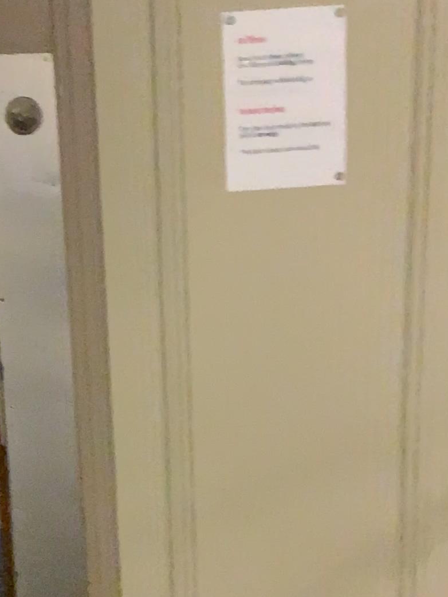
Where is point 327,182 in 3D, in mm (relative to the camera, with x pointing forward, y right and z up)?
(1631, 181, 202)

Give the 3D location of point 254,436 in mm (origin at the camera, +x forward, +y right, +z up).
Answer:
(1712, 57, -258)

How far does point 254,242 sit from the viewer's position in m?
1.64

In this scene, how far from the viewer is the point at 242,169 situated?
1611mm

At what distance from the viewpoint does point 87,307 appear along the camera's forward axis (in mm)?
1618

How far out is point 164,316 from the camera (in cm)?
164

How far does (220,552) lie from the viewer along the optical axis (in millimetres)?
1751

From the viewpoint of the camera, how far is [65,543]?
5.58 ft

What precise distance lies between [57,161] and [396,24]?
2.03ft

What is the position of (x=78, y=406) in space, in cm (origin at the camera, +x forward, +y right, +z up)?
(165, -27, -20)

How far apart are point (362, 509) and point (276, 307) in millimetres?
436

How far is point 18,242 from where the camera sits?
1.58 metres

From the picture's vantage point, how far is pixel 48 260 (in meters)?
1.59

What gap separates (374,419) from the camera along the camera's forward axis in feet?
5.67
